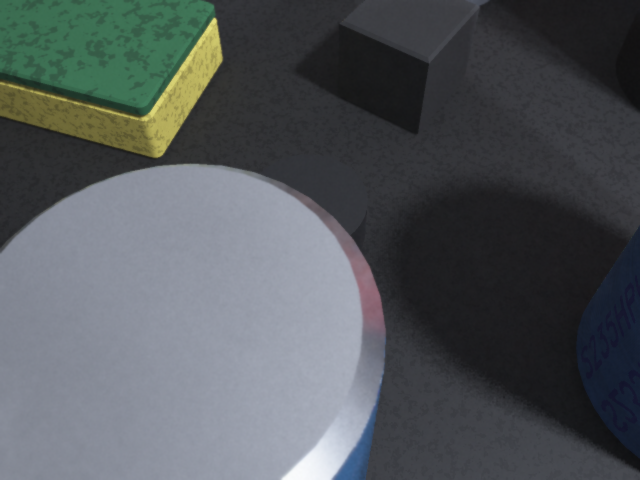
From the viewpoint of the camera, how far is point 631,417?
0.193 metres

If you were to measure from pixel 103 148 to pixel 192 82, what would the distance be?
4.6 centimetres

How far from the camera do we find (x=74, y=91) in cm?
25.7

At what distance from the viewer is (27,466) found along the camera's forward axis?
98 mm

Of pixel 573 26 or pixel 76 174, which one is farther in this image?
pixel 573 26

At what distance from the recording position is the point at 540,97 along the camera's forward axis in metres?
0.295

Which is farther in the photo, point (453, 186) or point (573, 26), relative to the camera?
point (573, 26)

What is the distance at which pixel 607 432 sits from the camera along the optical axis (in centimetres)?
21.1

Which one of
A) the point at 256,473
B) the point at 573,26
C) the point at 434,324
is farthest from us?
the point at 573,26

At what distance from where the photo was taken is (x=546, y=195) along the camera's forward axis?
264 millimetres

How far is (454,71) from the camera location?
0.282 m

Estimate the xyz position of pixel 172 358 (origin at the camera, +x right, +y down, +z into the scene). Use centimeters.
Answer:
(-2.3, 1.9, 10.8)

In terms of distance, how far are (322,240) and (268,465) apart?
0.040m

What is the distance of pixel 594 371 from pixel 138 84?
7.41 inches

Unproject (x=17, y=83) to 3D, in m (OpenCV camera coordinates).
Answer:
(-0.119, -0.062, 0.268)

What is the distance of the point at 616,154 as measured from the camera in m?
0.276

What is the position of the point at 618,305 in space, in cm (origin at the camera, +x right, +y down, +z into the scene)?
(8.3, 1.8, 18.8)

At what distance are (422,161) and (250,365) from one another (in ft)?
0.601

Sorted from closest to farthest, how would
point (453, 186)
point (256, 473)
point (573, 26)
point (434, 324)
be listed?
point (256, 473) < point (434, 324) < point (453, 186) < point (573, 26)

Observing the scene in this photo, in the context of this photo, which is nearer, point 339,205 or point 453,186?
point 339,205

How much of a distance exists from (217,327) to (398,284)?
0.139 m

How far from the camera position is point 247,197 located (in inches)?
4.95
